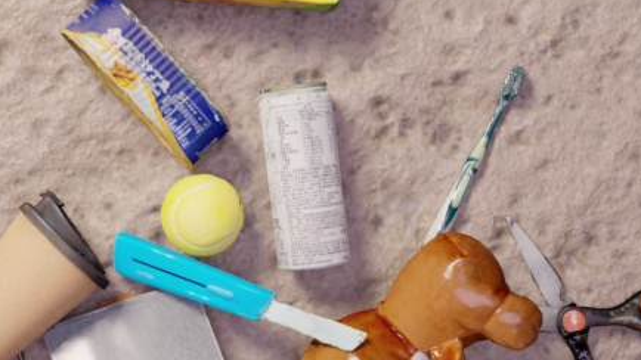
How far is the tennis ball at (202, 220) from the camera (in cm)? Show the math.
Edges: (160, 215), (244, 215)
True span ≈ 6.6 cm
Span in pixels = 244 - 160 = 84 px
Focal length ≈ 1360 px
Depth = focal length × true span / span in pixels = 1360 × 6.6 / 84 = 106.9 cm
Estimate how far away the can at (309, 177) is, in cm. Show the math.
Edges: (294, 85), (316, 269)
True span ≈ 14.8 cm
Span in pixels = √((316 - 294)² + (269 - 85)²) = 185 px
Depth = focal length × true span / span in pixels = 1360 × 14.8 / 185 = 108.8 cm
